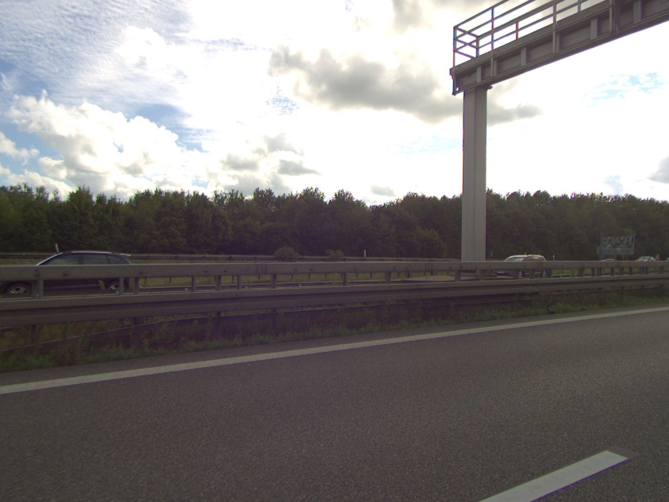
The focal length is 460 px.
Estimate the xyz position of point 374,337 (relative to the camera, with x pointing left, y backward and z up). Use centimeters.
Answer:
(-63, -753, -133)

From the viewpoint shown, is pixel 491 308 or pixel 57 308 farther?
pixel 491 308

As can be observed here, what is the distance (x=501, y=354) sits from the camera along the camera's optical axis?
22.0 feet

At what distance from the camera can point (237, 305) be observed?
7.26 m

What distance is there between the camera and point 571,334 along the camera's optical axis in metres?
8.29

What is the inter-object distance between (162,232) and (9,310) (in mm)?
46048

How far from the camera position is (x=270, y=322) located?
26.5 ft

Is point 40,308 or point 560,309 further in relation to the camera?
point 560,309

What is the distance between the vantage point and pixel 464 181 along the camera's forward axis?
12236 millimetres

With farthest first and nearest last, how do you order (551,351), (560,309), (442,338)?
(560,309) → (442,338) → (551,351)

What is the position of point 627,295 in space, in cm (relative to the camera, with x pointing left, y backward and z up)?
(-911, -1545, -132)

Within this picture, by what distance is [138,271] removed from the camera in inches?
258

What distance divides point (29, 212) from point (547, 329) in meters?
49.2

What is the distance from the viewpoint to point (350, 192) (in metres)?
64.5

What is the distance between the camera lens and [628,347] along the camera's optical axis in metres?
7.39

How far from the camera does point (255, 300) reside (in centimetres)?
746

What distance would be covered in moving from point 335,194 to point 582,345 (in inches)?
2253

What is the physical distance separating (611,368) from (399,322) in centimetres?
358

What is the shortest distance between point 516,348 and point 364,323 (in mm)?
2629

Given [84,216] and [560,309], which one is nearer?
[560,309]

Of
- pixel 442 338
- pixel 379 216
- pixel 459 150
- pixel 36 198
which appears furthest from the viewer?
pixel 379 216

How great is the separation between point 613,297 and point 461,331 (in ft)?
27.0

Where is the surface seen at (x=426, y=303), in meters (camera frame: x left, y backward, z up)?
(-1.99, -10.38, -1.09)
